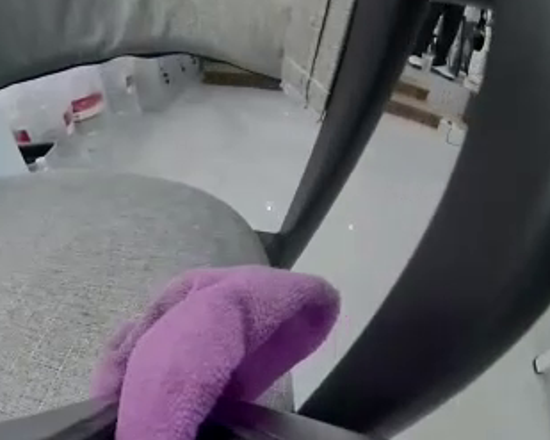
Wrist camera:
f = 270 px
the spot at pixel column 56, row 66 distance to camera:
23.8 centimetres
the spot at pixel column 383, row 81 camera depth:
12.5 centimetres
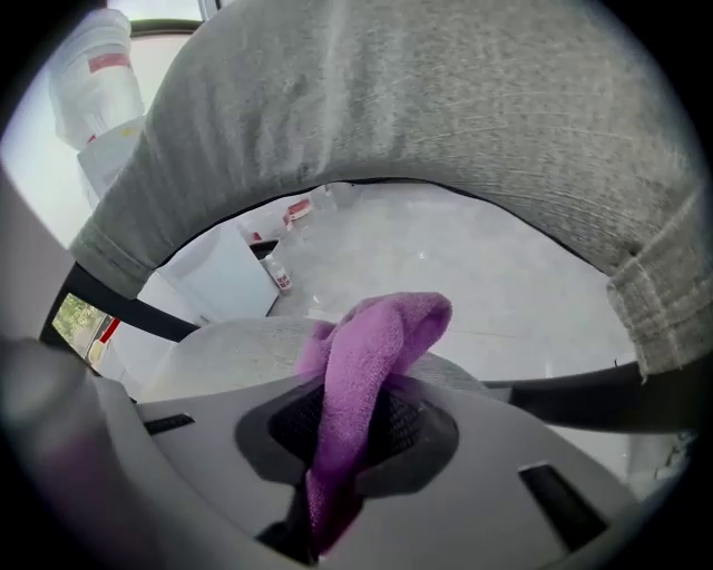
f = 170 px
the spot at pixel column 215, row 342 distance to camera:
16.2 centimetres
the spot at pixel column 368, row 397 camera depth:
7.7 centimetres
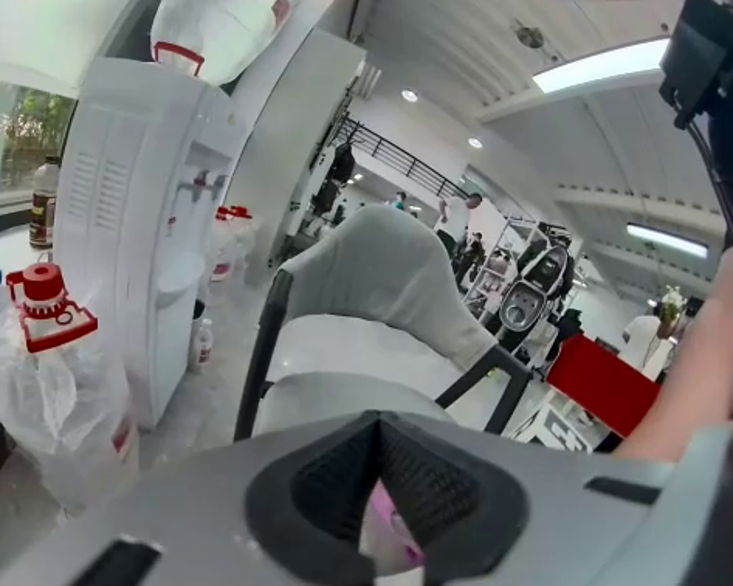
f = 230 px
the spot at pixel column 572, row 344 distance to camera:
101.7 centimetres
the spot at pixel column 338, row 93 camera depth:
127.9 centimetres
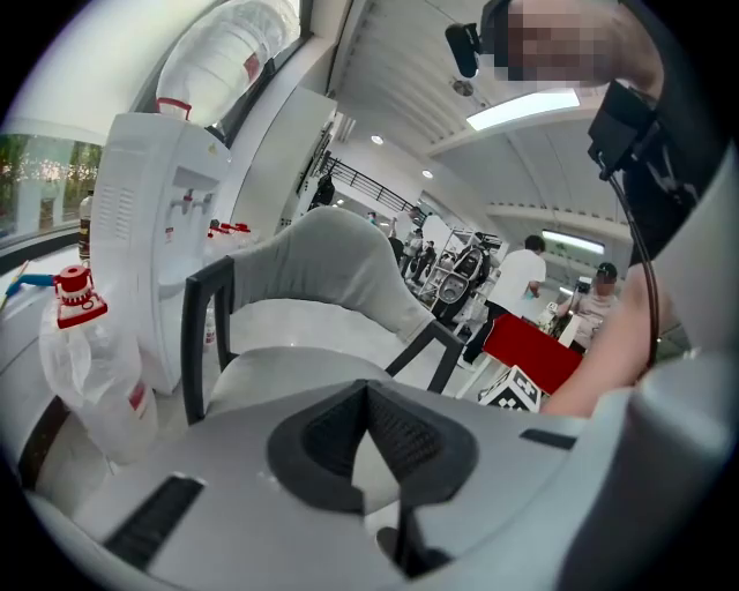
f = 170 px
the spot at pixel column 405, row 365 distance to camera:
50.1 centimetres
the spot at pixel column 509, row 383 camera depth:
18.7 centimetres
